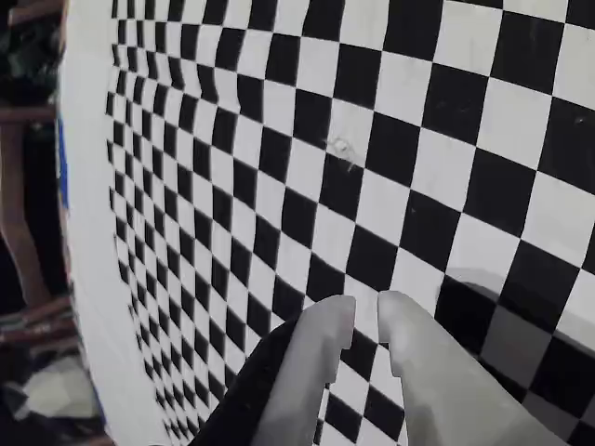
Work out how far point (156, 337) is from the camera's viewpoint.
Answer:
37.7 cm
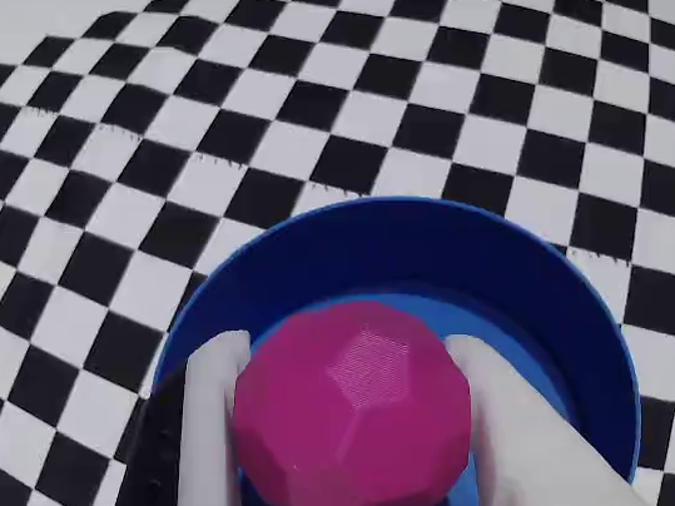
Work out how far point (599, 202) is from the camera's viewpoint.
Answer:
19.7 cm
